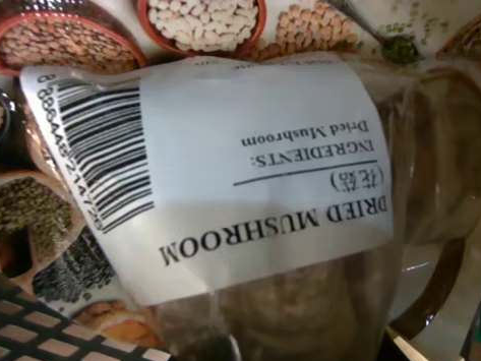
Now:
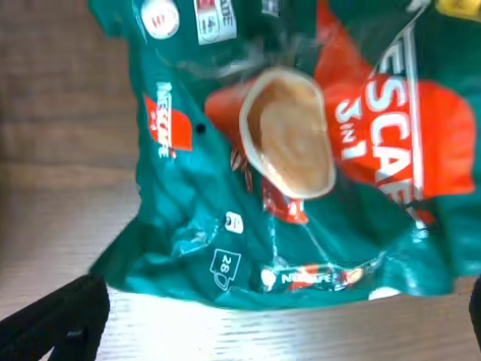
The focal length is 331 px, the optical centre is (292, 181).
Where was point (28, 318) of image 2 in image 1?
on the gripper
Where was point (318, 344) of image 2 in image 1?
out of view
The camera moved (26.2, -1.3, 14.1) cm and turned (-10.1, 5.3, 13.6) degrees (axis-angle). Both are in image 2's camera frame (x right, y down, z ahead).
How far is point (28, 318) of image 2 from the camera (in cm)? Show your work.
In image 1: it moves with the camera, so can't triangulate
Depth by eye ≈ 6.6 cm
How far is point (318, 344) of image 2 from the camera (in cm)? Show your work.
In image 1: out of view, so can't triangulate
Depth by eye ≈ 25.0 cm
